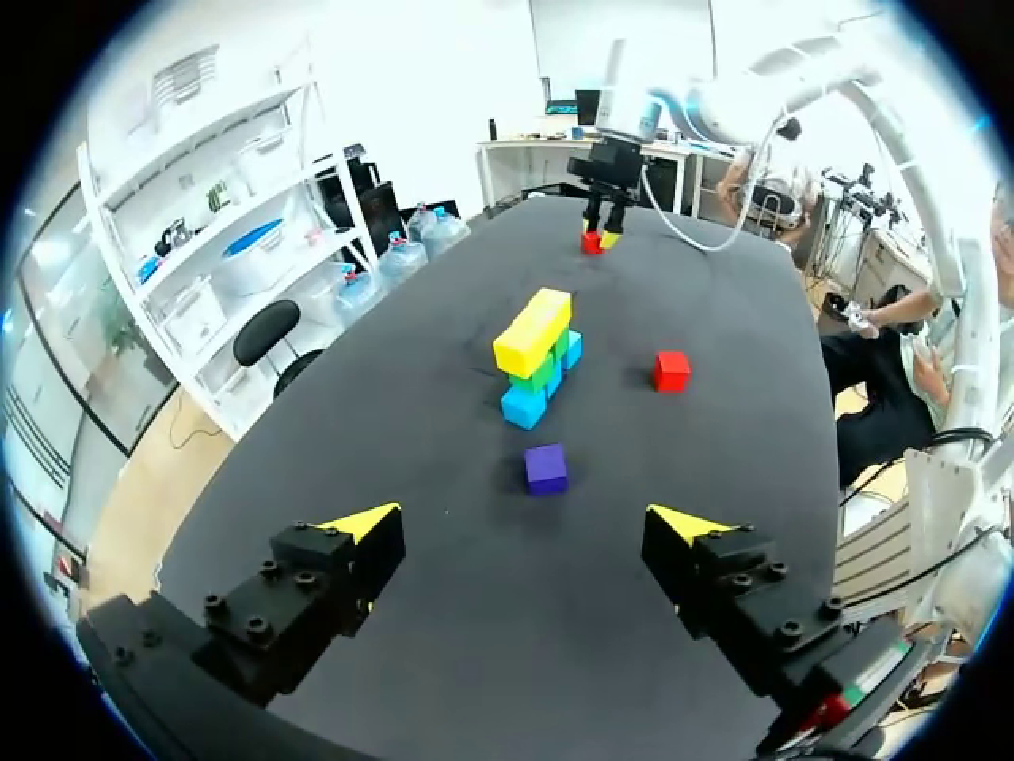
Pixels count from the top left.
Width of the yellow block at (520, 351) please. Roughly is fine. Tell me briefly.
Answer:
About 0.04 m, judging by the image.
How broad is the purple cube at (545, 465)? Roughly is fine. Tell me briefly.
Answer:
About 0.03 m across.
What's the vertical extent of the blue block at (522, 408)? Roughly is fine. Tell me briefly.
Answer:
It's 0.03 m tall.
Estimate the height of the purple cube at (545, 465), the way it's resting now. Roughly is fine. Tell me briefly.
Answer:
I'd say 0.03 m.
